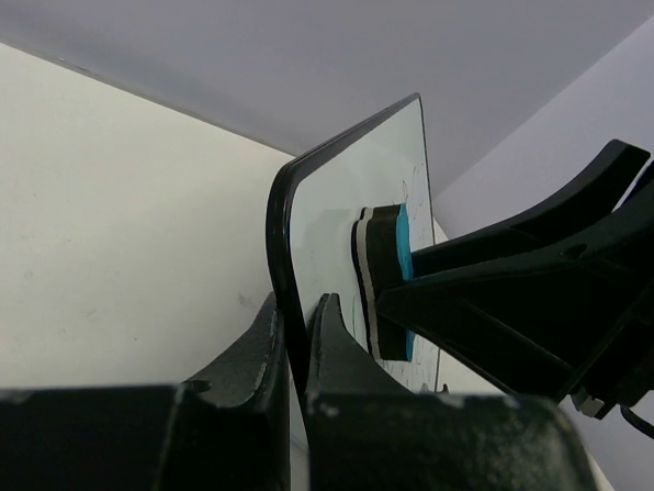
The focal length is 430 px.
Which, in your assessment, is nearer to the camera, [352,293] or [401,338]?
[352,293]

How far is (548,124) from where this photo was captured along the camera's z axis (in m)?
0.87

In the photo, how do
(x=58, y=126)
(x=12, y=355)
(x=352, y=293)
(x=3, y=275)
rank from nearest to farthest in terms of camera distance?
1. (x=352, y=293)
2. (x=12, y=355)
3. (x=3, y=275)
4. (x=58, y=126)

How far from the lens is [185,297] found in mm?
336

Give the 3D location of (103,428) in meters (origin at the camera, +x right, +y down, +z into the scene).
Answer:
(-0.017, 0.014, 0.033)

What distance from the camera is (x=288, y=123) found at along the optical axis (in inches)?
25.86

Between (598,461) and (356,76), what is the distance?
765 millimetres

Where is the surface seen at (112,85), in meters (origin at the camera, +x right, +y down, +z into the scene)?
(-0.246, -0.183, 0.491)

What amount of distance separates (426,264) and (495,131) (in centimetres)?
77.8

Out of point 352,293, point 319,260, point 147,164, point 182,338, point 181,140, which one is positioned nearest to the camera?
point 319,260

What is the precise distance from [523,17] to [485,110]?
18.0 centimetres

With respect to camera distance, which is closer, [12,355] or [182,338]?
[12,355]

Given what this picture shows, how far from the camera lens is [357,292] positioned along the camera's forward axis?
0.619 feet

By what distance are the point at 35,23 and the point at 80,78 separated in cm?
6.8

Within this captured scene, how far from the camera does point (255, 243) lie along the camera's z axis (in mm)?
445

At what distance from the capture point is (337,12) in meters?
0.54

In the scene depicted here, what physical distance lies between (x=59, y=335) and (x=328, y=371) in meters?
0.23

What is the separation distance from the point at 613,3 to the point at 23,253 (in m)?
0.91

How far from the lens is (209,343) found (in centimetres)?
32.3

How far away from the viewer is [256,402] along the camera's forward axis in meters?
0.06

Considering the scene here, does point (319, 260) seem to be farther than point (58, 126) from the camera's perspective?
No

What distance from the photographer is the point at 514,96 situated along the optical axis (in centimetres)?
82.2

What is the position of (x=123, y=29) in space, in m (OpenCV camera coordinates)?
(-0.217, -0.230, 0.457)
